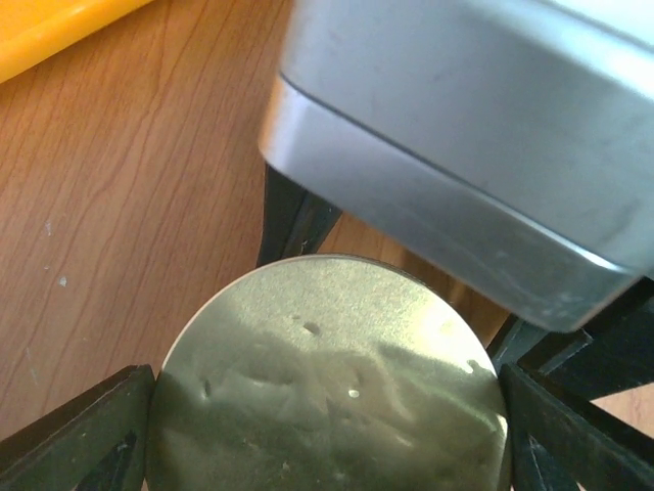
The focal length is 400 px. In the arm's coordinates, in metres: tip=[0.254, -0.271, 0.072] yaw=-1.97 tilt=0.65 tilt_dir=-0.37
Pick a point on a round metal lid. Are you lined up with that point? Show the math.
Round metal lid: pixel (325, 373)
Going straight down, the gripper lands at: (326, 391)
Error right in the picture ≈ 0.000 m
Error up in the picture ≈ 0.005 m
Picture right, in the arm's axes = (cos(yaw), sin(yaw)) = (cos(-1.97), sin(-1.97)) = (-0.389, -0.921)
Picture up, in the arm's axes = (-sin(yaw), cos(yaw)) = (0.921, -0.389)
Move = error right × picture right + error up × picture up = 0.000 × (-0.389, -0.921) + 0.005 × (0.921, -0.389) = (0.005, -0.002) m
New position = tip + move = (0.254, -0.271) + (0.005, -0.002) = (0.259, -0.273) m
Distance to move = √(0.005² + (-0.002)²) = 0.005 m
Lined up (within 0.02 m)? 0.005 < 0.02, so yes
